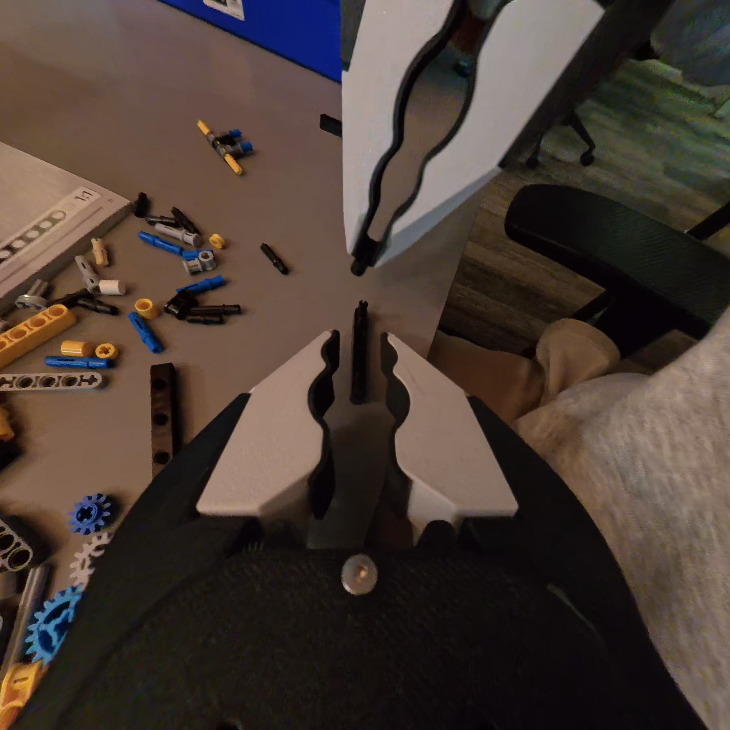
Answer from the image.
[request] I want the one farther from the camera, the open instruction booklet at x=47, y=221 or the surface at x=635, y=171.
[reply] The surface at x=635, y=171.
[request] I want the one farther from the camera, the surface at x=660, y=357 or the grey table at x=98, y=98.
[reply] The surface at x=660, y=357.
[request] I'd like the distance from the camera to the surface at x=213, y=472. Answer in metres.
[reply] 0.071 metres.
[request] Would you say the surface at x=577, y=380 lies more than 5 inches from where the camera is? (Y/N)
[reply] Y.
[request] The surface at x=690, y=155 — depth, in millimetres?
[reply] 2114 millimetres.
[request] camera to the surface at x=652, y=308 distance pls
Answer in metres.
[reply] 0.243 metres.
